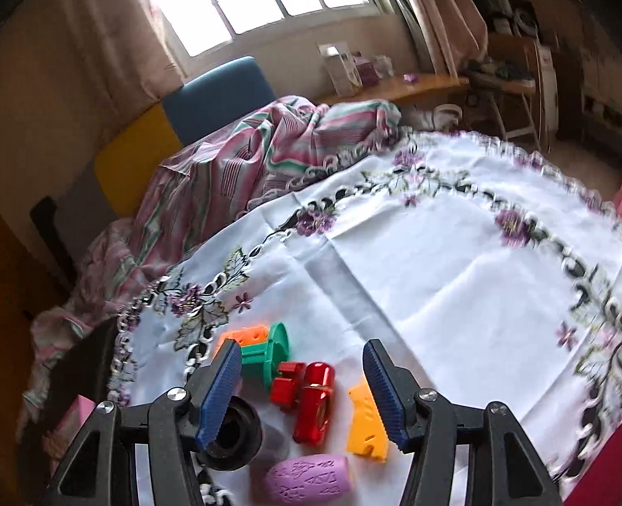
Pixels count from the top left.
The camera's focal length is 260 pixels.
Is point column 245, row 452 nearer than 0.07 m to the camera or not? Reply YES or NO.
NO
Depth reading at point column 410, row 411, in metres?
0.066
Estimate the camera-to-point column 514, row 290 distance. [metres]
0.191
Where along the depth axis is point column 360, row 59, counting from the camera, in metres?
0.911
